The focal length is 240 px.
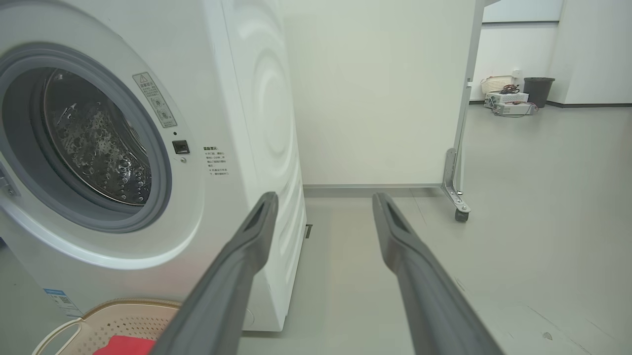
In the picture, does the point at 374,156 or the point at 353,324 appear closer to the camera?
the point at 353,324

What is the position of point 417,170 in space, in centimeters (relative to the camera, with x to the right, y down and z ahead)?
(42.0, -9.8, 98.7)

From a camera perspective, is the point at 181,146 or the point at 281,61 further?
the point at 281,61

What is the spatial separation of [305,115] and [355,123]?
195 mm

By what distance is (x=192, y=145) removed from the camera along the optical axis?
0.37 m

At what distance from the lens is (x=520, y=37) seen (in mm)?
2774

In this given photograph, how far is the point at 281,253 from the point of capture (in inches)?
22.47

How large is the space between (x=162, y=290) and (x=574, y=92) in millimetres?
4046

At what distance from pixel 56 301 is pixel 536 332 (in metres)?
1.15

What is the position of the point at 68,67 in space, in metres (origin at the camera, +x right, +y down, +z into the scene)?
(-0.350, -0.180, 0.327)

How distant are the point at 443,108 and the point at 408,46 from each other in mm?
249

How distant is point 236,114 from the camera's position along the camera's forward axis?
0.35 m

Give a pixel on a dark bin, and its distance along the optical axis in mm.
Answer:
(537,90), 2794 mm

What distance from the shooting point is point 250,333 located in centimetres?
58.3

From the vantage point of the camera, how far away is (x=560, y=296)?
0.58 metres

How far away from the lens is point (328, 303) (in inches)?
25.40

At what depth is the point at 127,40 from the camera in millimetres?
297

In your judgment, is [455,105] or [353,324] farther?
[455,105]
